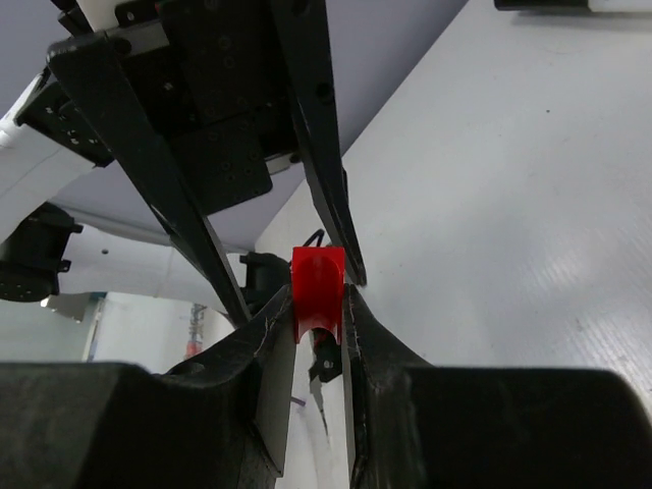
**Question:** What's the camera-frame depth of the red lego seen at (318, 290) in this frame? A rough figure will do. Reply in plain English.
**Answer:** The red lego seen at (318, 290) sits about 0.13 m away.

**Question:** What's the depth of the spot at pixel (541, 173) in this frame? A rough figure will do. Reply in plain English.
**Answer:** The spot at pixel (541, 173) sits about 0.37 m away.

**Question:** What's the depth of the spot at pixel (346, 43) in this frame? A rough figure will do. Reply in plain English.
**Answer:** The spot at pixel (346, 43) sits about 0.59 m away.

